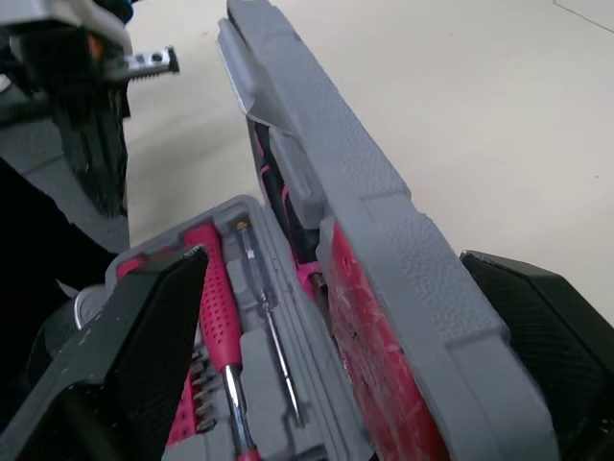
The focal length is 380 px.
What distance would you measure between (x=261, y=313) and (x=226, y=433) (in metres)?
0.062

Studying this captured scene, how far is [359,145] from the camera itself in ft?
0.292

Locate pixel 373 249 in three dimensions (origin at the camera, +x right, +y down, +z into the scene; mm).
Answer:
(12, 3, 71)

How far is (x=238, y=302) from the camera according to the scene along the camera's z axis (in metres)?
0.224

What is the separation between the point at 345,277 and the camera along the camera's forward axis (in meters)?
0.082

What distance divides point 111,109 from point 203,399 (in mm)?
175

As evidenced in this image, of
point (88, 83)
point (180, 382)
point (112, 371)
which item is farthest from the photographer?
point (88, 83)

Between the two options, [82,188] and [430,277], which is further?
[82,188]

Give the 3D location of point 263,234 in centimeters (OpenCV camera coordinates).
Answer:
(-2.9, 0.2, 24.0)

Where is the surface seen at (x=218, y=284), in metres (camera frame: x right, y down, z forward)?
(-0.054, 0.032, 0.224)

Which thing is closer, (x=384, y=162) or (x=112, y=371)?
(x=112, y=371)

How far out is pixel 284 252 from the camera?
22.9 cm

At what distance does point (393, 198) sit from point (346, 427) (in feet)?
0.438

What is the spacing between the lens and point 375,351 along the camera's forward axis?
7.2cm

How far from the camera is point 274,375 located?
0.194 meters

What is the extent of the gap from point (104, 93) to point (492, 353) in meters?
0.241

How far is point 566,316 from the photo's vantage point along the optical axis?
0.062 metres

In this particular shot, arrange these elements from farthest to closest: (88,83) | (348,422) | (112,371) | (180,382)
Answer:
1. (88,83)
2. (348,422)
3. (180,382)
4. (112,371)

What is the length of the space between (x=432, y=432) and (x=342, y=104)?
0.251 feet

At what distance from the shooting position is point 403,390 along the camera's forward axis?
6.1 cm

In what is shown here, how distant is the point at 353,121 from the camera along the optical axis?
0.310 feet
